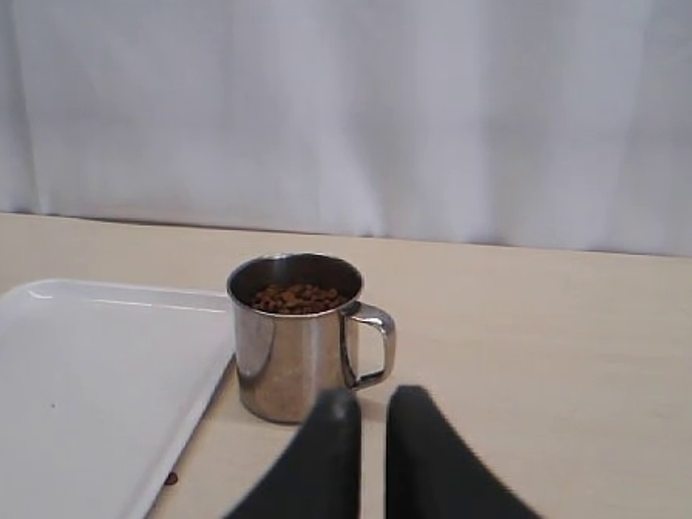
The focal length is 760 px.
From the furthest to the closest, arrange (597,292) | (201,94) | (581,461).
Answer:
(201,94)
(597,292)
(581,461)

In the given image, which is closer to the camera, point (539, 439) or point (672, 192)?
point (539, 439)

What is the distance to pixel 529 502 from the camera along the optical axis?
0.41m

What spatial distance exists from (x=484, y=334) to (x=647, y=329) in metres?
0.13

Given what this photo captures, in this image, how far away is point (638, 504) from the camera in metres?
0.41

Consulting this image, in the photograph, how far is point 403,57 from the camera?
0.65 metres

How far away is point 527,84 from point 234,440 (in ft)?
1.28

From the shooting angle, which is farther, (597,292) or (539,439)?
(597,292)

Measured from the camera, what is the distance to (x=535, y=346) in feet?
1.83

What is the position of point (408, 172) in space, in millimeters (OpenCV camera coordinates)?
(58, -80, 701)

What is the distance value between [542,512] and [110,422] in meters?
0.26

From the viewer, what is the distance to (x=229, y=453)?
1.462 ft

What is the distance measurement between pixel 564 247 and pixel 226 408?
0.38 m

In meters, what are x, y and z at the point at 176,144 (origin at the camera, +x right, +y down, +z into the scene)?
(-0.160, -0.109, 0.723)

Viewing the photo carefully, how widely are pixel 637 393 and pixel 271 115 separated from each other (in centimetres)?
39.0

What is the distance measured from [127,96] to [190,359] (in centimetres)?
29.5

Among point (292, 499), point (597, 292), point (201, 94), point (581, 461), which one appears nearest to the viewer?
point (292, 499)

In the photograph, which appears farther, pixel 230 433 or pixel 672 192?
pixel 672 192

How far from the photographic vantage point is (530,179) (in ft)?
2.25

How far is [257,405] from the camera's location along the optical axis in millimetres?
471

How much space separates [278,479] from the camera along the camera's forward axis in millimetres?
87

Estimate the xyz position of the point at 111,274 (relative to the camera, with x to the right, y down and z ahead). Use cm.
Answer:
(-20.1, 1.3, 65.7)

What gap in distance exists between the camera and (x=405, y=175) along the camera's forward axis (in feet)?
2.31
